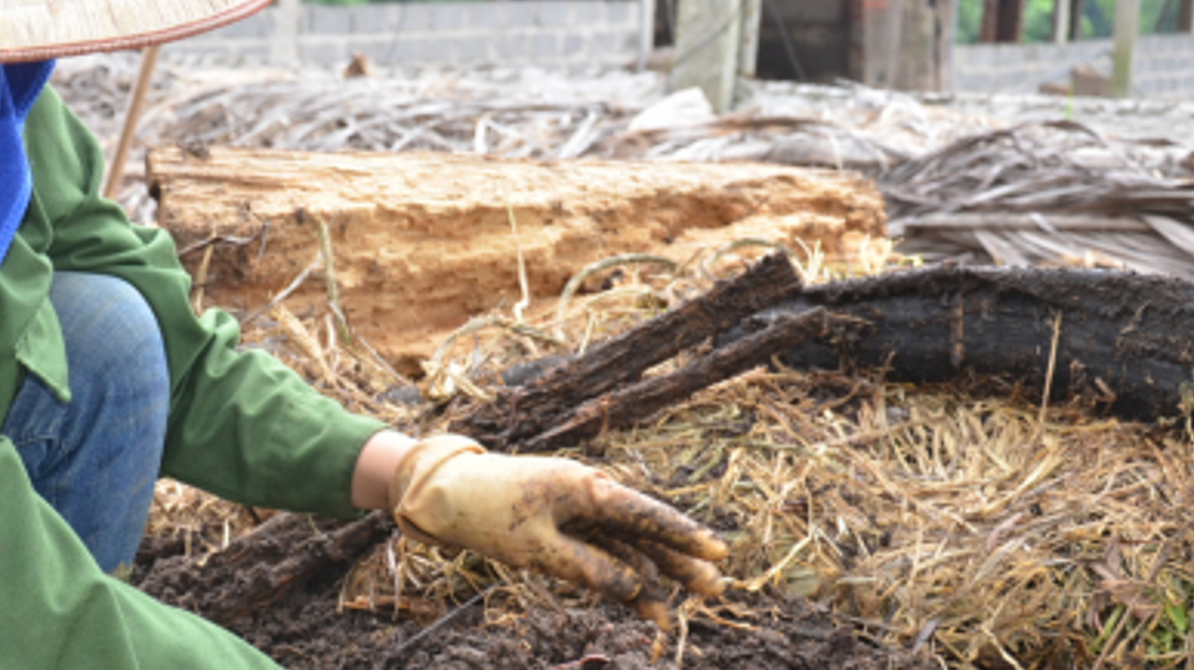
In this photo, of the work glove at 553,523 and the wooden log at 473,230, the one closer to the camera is the work glove.
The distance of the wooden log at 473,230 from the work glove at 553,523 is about 0.76 metres.
